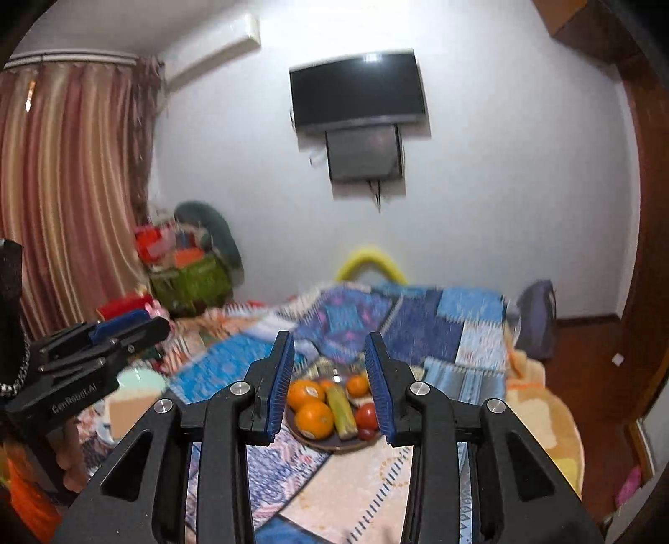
The plate at pixel [335, 446] or the spot at [282, 493]: which one is nearer the camera? -> the spot at [282, 493]
How far is it from the spot at [386, 267] over to the plate at pixel [335, 446]? A rough figure will do. -> 1.23 metres
Is the spot at [543, 355] set back farther from the camera than the spot at [359, 390]? -> yes
From this vantage point, how far off is the spot at [254, 202]? A rough figure will do. -> 1.59 metres
Camera-to-spot at [386, 267] range? A rough figure will do. -> 1.48 metres
If you stretched a string from the spot at [282, 493] straight to the spot at [442, 297], how long would it be? A rough figure will do. -> 0.63 metres
